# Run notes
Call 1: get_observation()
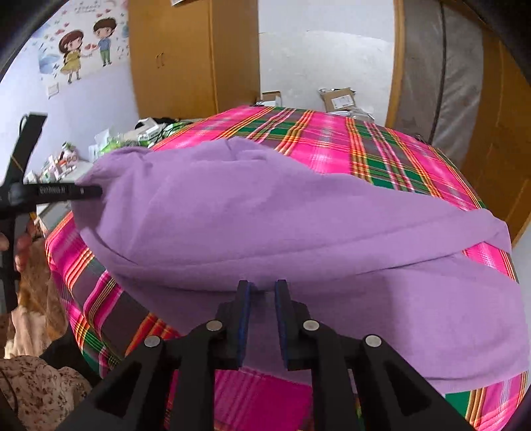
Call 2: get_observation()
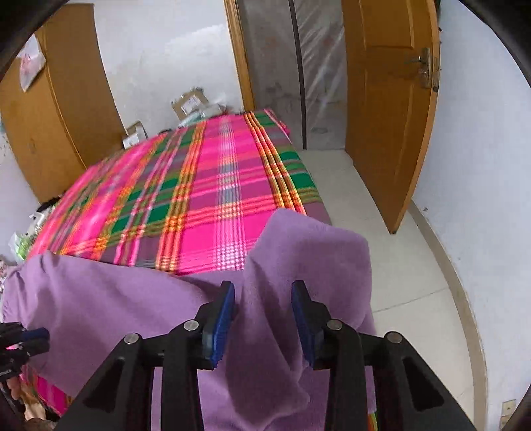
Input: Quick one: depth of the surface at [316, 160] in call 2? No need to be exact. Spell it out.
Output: One thousand six hundred thirty-five millimetres
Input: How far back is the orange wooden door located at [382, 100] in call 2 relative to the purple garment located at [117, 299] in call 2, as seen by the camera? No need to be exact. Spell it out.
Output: Six hundred sixty-three millimetres
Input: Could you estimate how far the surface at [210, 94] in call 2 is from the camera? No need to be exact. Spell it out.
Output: One thousand one hundred twelve millimetres
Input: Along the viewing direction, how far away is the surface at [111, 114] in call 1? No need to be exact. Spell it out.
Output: One thousand five millimetres
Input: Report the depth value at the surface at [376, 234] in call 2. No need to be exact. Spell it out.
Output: One thousand forty-five millimetres
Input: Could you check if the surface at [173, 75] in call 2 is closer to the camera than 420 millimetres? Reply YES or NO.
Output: NO
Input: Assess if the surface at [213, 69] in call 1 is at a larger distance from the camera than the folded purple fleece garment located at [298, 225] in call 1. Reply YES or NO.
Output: YES
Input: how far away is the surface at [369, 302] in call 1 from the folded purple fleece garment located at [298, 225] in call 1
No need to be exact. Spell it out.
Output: Eighty millimetres
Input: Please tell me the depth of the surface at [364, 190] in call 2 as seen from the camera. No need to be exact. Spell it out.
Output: One thousand three hundred three millimetres
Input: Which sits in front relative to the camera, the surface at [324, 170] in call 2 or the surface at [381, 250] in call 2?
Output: The surface at [381, 250] in call 2
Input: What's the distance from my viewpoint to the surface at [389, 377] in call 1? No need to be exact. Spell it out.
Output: Forty-eight millimetres
